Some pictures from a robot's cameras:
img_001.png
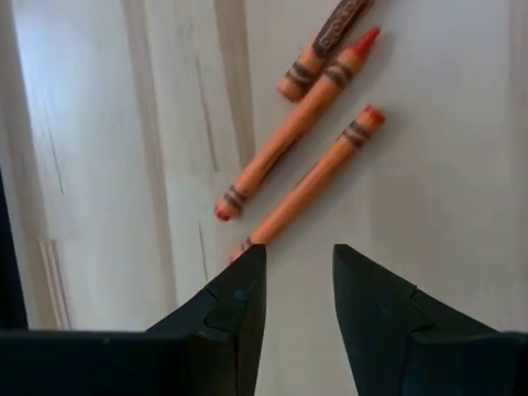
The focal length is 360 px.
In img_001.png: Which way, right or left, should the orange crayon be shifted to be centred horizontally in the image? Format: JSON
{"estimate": "left"}
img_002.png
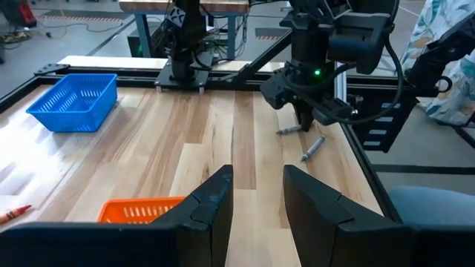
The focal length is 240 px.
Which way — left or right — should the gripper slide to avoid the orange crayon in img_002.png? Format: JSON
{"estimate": "right"}
